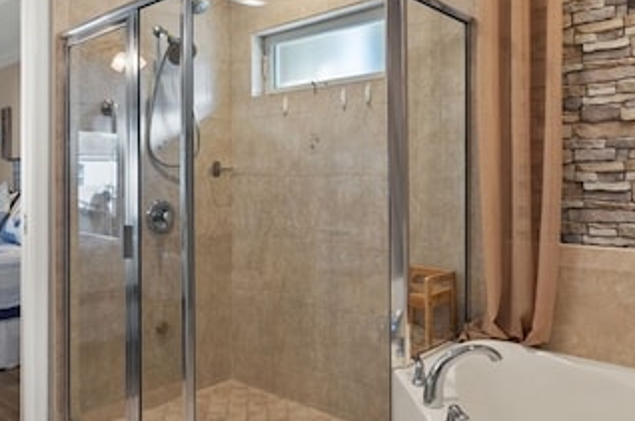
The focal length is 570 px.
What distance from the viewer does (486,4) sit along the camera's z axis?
2.09m

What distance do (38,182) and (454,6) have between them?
1945 mm

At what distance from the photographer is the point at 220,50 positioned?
7.86 feet

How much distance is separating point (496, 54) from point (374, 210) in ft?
2.48

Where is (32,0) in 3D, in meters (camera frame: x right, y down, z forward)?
(-1.27, -0.93, 2.42)

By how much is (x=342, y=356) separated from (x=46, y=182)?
1.53m

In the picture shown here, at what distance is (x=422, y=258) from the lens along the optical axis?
2.34m

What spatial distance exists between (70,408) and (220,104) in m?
1.53

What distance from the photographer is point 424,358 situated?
80.6 inches

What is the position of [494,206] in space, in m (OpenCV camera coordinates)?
(0.65, -0.02, 2.13)

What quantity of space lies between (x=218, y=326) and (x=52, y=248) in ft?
2.79

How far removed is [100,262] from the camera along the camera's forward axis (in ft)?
8.13

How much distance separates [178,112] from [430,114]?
39.1 inches

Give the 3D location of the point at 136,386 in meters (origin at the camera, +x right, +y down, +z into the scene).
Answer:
(-0.73, 0.70, 2.30)

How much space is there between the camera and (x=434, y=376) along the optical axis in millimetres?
1716

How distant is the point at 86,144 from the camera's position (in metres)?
2.48

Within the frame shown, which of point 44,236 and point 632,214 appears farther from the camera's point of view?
point 44,236

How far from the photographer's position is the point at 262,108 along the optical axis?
8.55 feet

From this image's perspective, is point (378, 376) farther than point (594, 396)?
Yes

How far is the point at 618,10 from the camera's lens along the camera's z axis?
1.97 meters

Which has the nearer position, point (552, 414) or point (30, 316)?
point (552, 414)
